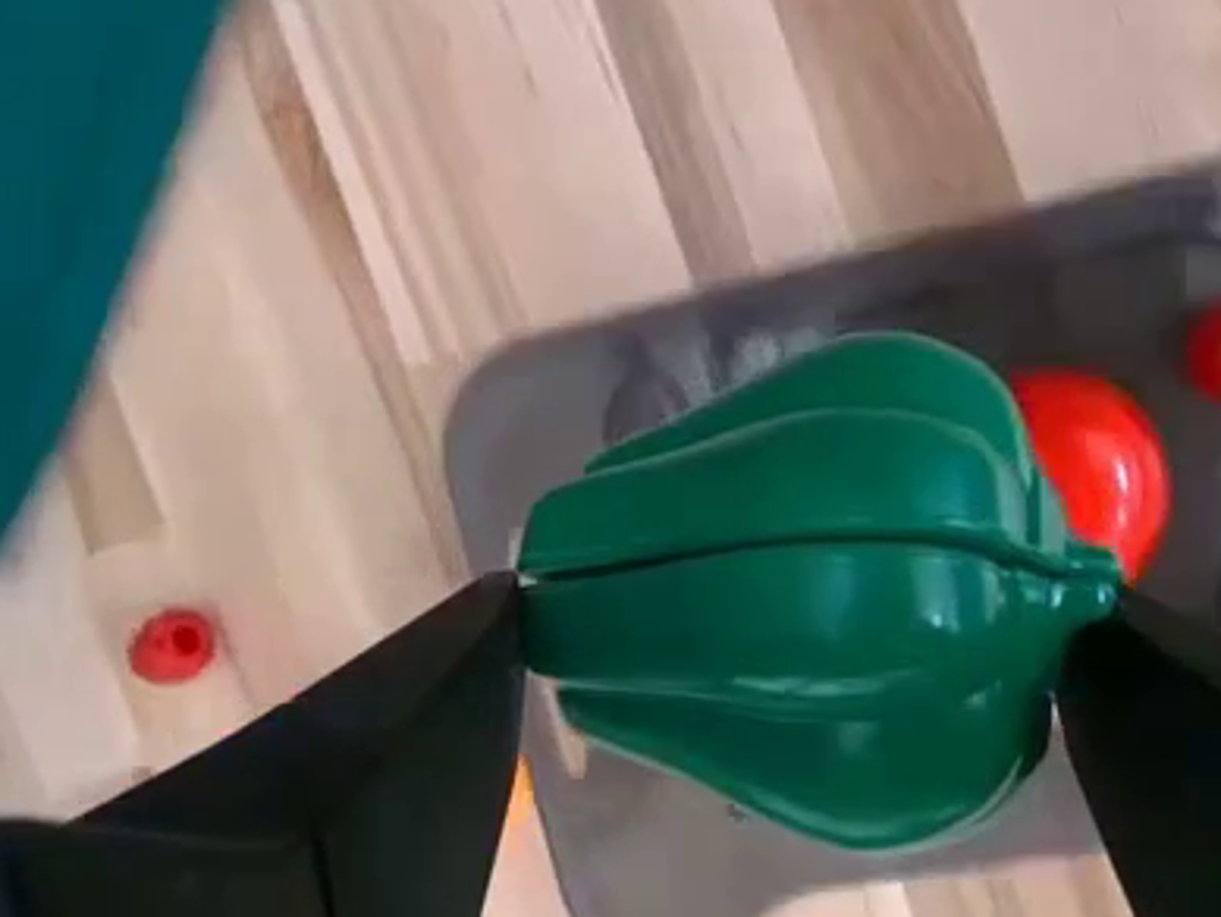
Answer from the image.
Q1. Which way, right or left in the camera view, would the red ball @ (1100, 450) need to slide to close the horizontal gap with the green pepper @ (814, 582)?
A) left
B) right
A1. A) left

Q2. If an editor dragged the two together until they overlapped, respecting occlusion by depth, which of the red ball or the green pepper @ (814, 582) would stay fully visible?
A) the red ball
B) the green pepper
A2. B) the green pepper

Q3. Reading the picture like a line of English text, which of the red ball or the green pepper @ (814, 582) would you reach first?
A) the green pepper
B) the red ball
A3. A) the green pepper

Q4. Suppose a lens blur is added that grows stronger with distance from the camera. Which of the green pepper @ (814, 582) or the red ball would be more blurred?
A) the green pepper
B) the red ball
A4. B) the red ball

